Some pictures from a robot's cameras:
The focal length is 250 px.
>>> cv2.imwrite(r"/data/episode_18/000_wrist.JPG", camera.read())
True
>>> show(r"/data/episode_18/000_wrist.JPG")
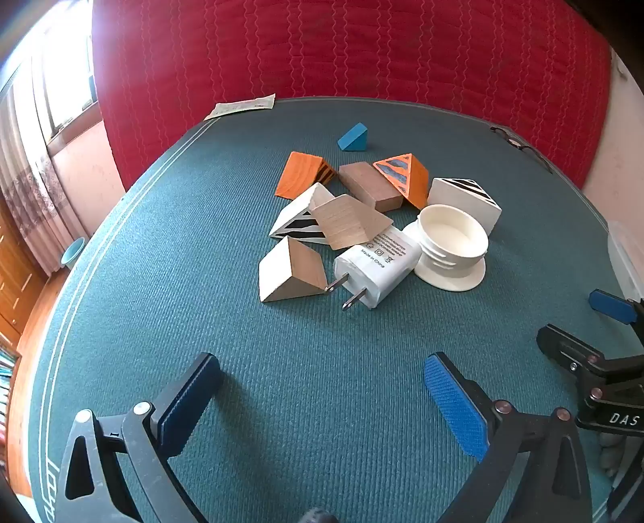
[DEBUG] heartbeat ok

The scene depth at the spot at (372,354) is 11.6 centimeters.
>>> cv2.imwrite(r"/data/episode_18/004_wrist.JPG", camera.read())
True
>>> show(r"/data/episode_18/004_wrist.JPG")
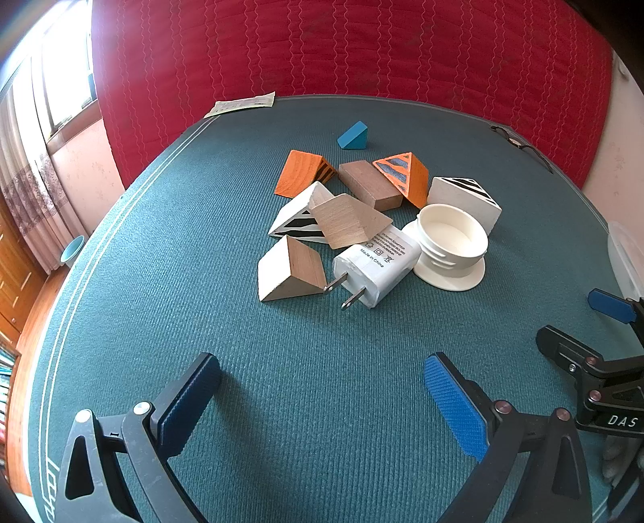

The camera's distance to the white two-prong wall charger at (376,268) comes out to 12.0 centimeters.
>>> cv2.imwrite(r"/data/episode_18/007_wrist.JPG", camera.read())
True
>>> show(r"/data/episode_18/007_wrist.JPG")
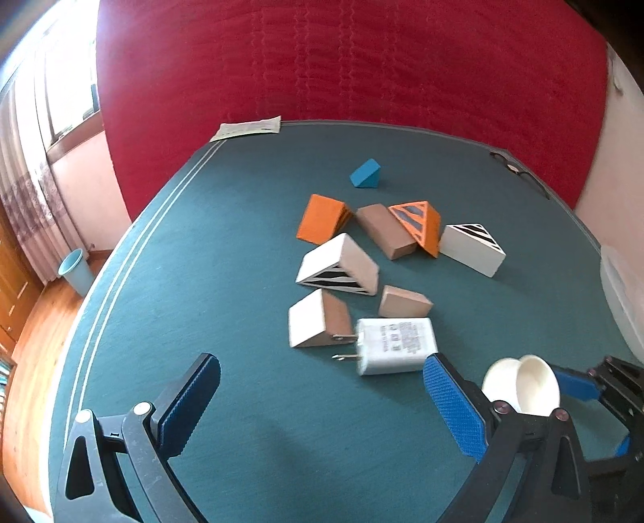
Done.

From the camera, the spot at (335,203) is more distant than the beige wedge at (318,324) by 6.0 centimeters.
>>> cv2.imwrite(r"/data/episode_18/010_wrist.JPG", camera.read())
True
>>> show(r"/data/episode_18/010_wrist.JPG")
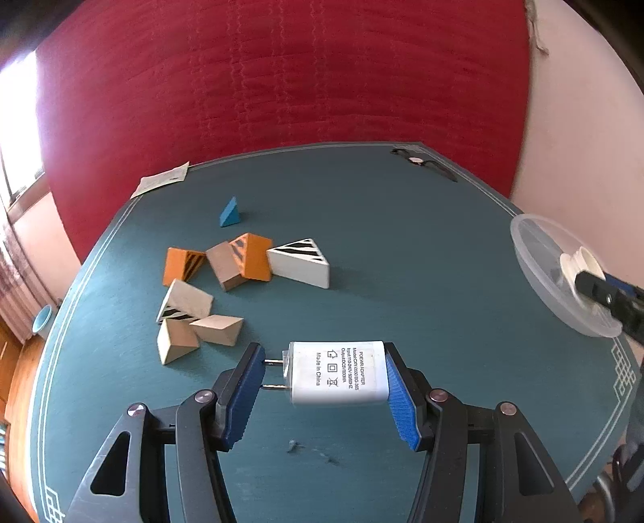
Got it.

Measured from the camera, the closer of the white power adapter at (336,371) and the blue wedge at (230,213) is the white power adapter.
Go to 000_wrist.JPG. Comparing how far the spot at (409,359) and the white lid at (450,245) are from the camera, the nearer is the spot at (409,359).
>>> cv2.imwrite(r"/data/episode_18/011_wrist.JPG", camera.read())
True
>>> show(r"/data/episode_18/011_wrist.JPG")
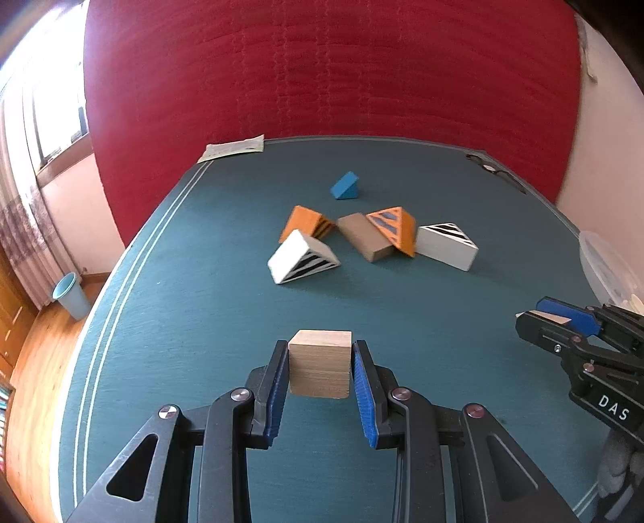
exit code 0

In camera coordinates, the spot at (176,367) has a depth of 14.8 centimeters.
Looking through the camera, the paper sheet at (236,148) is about 46.7 centimeters away.
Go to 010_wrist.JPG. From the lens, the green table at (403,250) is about 25.9 centimeters away.
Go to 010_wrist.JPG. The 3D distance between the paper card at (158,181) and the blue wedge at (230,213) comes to 33.8 centimeters.
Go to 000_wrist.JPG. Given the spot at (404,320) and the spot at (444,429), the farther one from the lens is the spot at (404,320).
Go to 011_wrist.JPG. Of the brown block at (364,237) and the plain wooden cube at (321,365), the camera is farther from the brown block.
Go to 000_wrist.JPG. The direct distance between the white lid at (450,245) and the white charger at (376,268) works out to 5.8 centimeters.
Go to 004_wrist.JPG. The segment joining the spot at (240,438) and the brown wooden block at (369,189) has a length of 17.7 centimeters.
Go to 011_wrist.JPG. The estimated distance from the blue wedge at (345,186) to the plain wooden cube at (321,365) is 24.3 centimeters.
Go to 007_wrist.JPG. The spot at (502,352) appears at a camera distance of 14.1 centimeters.
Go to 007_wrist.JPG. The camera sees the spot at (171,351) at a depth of 14.0 centimeters.
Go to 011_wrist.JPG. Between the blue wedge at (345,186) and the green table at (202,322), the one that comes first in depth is the green table.
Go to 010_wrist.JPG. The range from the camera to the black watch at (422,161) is 44.9 centimeters.
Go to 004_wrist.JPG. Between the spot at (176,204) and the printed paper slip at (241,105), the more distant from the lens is the printed paper slip at (241,105).
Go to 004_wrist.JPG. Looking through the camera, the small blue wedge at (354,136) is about 23.9 centimeters away.
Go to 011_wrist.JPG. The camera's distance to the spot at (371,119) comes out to 51.8 centimeters.
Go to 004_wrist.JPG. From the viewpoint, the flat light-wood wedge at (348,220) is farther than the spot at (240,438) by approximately 3.7 centimeters.
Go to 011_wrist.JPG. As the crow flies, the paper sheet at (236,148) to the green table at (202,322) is 45.0 centimeters.
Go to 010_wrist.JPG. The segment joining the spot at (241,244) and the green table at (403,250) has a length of 16.6 centimeters.
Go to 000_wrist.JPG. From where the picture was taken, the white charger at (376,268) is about 12.1 centimeters away.
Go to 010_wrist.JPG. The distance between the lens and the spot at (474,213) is 32.3 centimeters.
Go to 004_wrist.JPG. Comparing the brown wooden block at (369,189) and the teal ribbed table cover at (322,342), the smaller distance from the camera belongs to the teal ribbed table cover.
